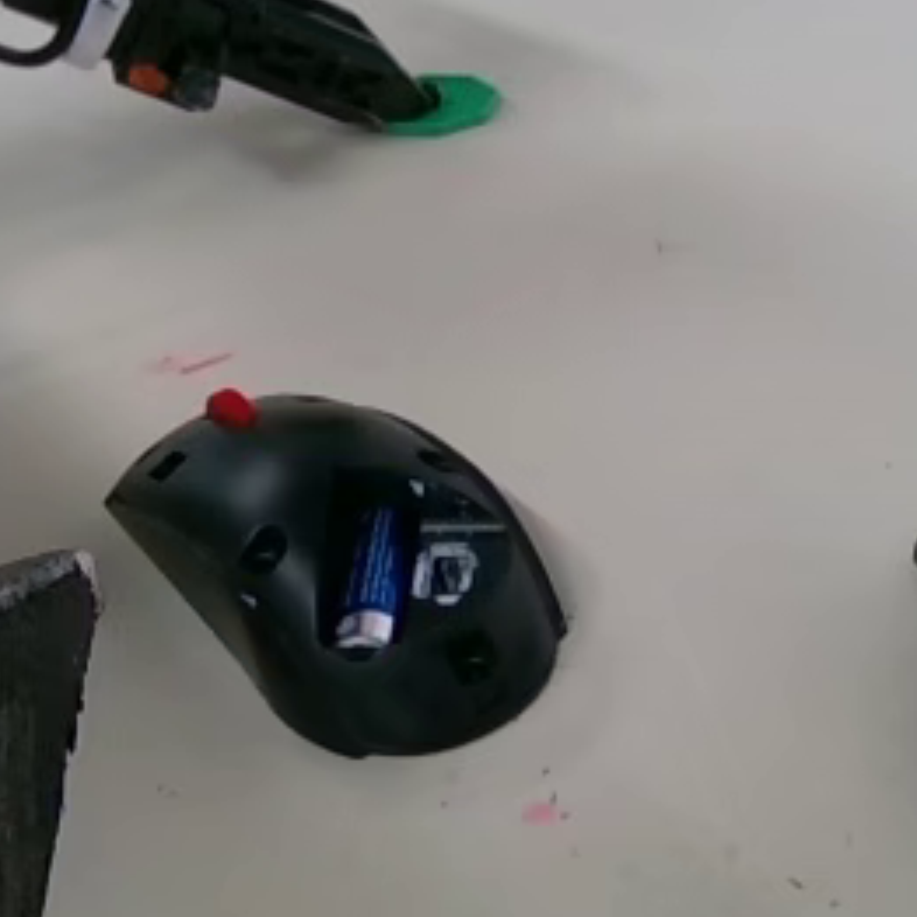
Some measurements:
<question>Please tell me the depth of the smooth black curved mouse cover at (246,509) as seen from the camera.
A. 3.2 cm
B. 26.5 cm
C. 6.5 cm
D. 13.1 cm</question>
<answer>B.</answer>
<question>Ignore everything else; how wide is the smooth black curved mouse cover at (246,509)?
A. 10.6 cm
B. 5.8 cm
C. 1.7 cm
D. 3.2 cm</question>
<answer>B.</answer>
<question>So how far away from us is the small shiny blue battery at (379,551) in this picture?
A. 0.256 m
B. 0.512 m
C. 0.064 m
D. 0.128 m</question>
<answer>A.</answer>
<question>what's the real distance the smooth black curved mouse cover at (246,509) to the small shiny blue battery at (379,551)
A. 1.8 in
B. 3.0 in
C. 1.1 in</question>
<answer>C.</answer>
